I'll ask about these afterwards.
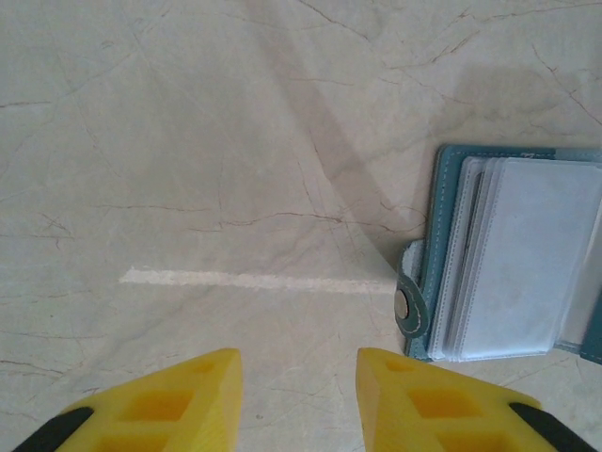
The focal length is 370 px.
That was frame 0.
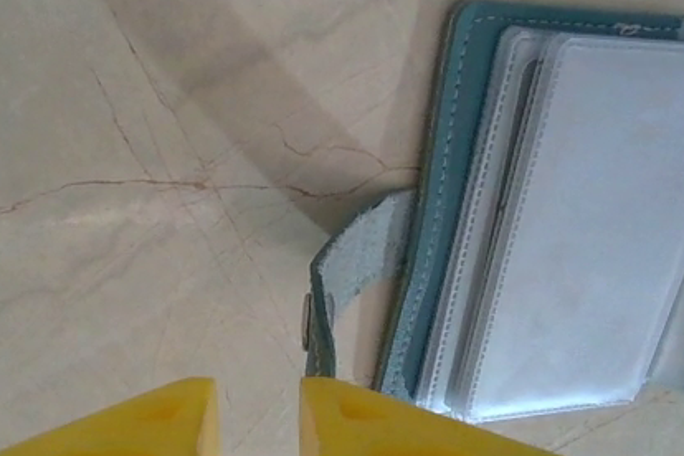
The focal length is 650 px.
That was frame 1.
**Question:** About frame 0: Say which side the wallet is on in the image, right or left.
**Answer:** Right.

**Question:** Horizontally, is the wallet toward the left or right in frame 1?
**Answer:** Right.

